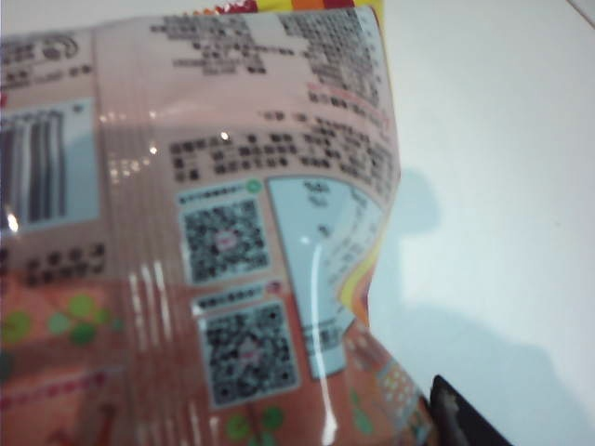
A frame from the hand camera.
nearer item, the spot at (x=59, y=46) vs the spot at (x=535, y=42): The spot at (x=59, y=46)
nearer item, the spot at (x=127, y=202) vs the spot at (x=449, y=255): The spot at (x=127, y=202)
the spot at (x=338, y=130) depth (from camera): 8.1 centimeters
camera depth of the spot at (x=194, y=230): 6.2 centimeters
depth to the spot at (x=199, y=209): 6.4 centimeters
direct distance the spot at (x=199, y=209)–the spot at (x=194, y=230): 0.4 centimeters
